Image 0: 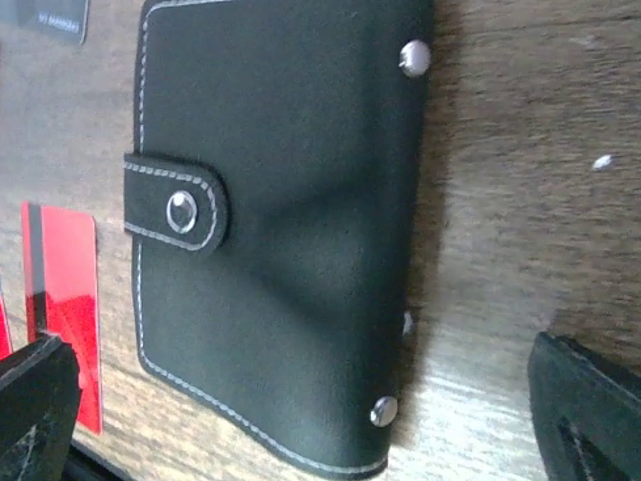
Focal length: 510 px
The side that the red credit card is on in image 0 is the left.
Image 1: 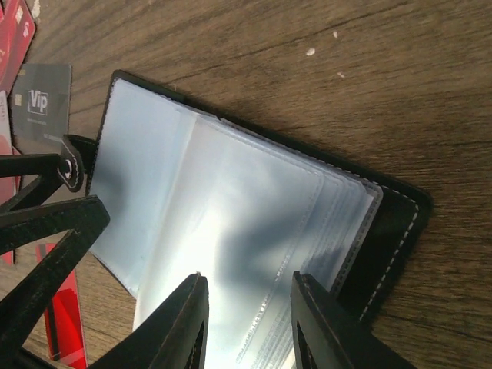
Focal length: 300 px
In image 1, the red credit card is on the left.
